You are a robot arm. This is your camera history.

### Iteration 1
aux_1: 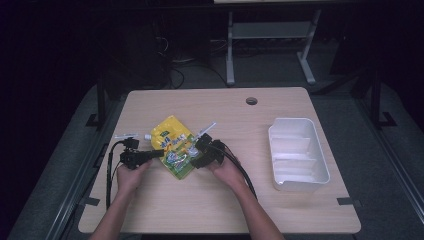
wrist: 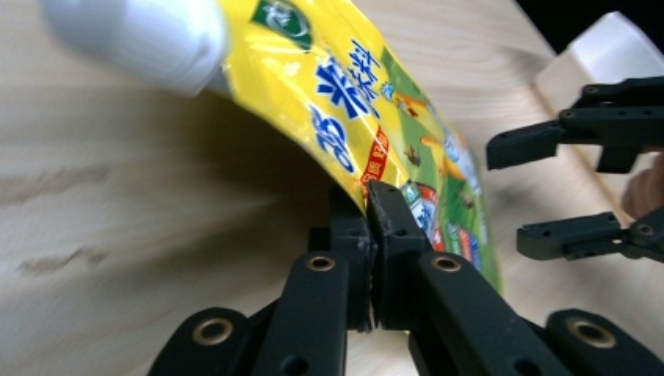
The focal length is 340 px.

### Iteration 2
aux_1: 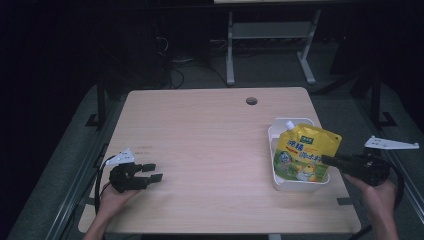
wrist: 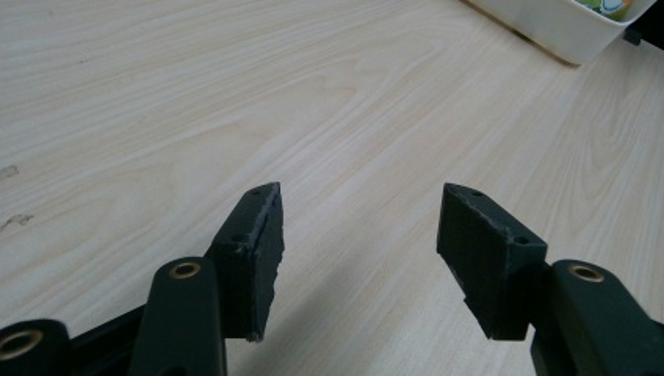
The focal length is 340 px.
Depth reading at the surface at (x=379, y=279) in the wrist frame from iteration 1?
around 8.0 cm

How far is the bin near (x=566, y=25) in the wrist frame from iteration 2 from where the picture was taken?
around 33.2 cm

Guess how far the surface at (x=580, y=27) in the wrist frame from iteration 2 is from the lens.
around 32.7 cm

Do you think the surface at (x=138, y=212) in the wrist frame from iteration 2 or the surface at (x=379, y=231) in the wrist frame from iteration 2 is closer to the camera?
the surface at (x=138, y=212) in the wrist frame from iteration 2

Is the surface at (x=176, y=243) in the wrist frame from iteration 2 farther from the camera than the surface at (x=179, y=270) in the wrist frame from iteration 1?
yes

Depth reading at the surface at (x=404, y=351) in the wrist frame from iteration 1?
around 13.8 cm

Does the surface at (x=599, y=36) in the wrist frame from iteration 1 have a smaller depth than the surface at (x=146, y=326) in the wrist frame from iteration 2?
no

